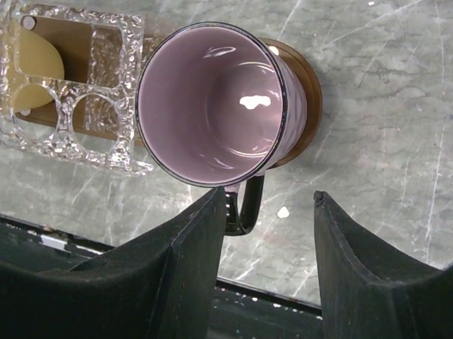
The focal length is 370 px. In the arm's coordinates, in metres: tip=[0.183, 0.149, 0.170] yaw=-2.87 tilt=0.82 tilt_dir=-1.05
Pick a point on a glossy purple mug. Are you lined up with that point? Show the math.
Glossy purple mug: at (220, 96)
Going straight down, the gripper lands at: (326, 156)
Error right in the picture ≈ -0.074 m
Error up in the picture ≈ 0.049 m
Picture right, in the arm's axes = (cos(yaw), sin(yaw)) = (cos(-2.87), sin(-2.87)) = (-0.963, -0.268)
Picture up, in the arm's axes = (-sin(yaw), cos(yaw)) = (0.268, -0.963)
Move = error right × picture right + error up × picture up = -0.074 × (-0.963, -0.268) + 0.049 × (0.268, -0.963) = (0.084, -0.027) m
Goal = tip + move = (0.183, 0.149) + (0.084, -0.027) = (0.267, 0.122) m
Length of the move = √(0.084² + (-0.027)²) = 0.088 m
Lined up (within 0.02 m)? 0.088 ≥ 0.02, so no
